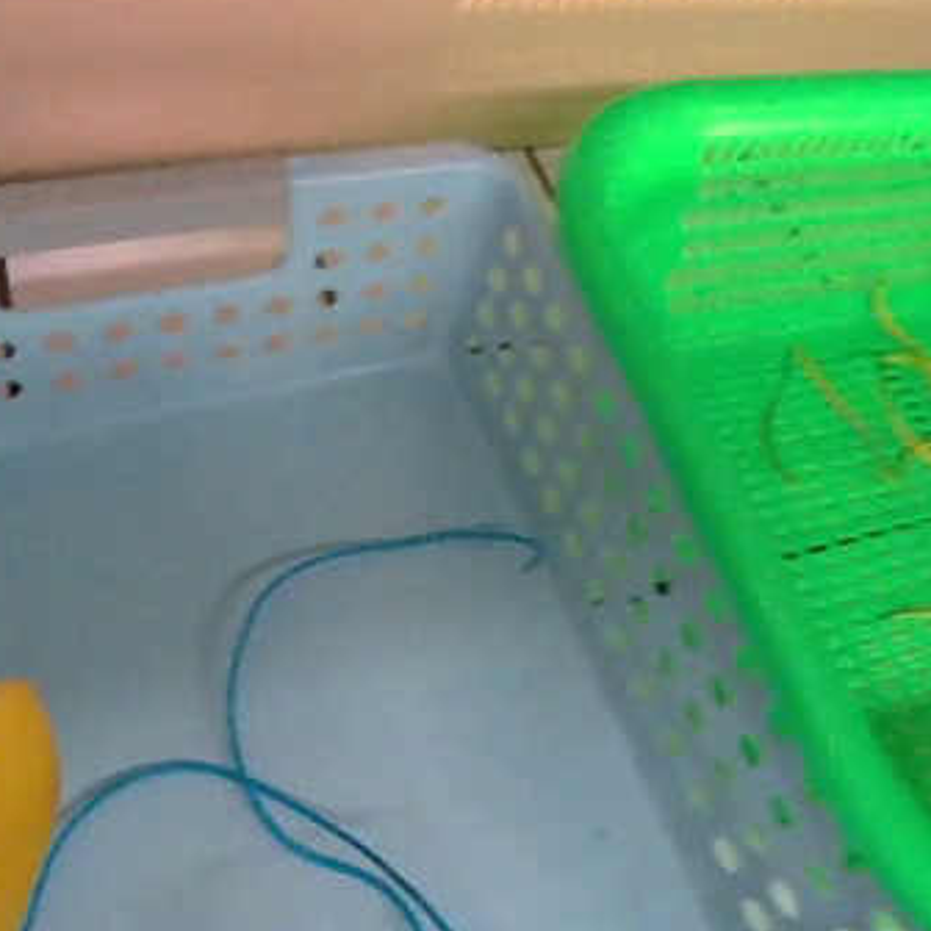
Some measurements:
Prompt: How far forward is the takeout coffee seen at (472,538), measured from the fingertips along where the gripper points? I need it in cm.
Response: No takeout coffee in view.

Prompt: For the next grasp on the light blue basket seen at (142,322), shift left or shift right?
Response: Left.

